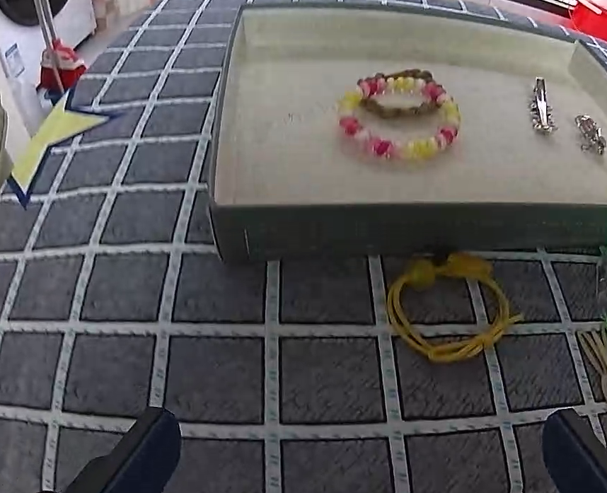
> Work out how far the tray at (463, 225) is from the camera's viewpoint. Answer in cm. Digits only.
17.2
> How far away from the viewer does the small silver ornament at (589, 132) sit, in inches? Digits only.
9.7
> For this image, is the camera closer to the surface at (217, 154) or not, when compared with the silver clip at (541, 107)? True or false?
true
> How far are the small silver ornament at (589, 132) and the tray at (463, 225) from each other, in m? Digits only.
0.165
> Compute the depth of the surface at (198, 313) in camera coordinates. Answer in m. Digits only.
0.169
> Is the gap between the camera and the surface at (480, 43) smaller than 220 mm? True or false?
false
